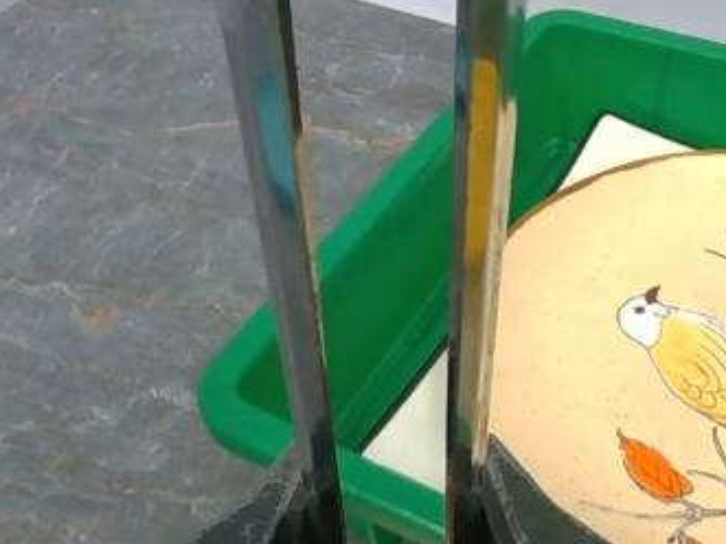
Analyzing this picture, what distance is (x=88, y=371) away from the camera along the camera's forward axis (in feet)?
1.116

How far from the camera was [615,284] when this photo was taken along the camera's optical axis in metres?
0.306

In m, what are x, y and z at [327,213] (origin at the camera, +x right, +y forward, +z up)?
(-0.015, 0.392, 0.026)

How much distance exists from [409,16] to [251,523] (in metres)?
0.446

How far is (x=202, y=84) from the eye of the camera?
480 mm

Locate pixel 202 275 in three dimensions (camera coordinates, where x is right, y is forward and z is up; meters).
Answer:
(-0.068, 0.372, -0.002)

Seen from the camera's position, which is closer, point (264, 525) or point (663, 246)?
point (264, 525)

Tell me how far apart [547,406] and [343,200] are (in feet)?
0.535

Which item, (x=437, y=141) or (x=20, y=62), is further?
(x=20, y=62)

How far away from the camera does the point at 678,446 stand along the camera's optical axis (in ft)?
0.850

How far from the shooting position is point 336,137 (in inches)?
17.01

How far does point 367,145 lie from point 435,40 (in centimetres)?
9.9

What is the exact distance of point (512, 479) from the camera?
0.116m

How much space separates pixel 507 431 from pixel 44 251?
9.40 inches

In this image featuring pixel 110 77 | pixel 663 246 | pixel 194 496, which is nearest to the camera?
pixel 194 496

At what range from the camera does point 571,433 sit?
10.40 inches

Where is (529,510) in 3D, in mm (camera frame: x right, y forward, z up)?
(21, 104, -30)

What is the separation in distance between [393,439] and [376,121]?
0.210 meters

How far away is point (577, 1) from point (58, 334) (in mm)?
317

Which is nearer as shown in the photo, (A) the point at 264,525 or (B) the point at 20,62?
(A) the point at 264,525

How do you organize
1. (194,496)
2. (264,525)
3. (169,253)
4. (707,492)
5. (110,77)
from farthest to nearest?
(110,77) > (169,253) > (194,496) > (707,492) > (264,525)

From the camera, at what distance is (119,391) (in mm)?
331

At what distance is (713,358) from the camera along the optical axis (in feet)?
0.921
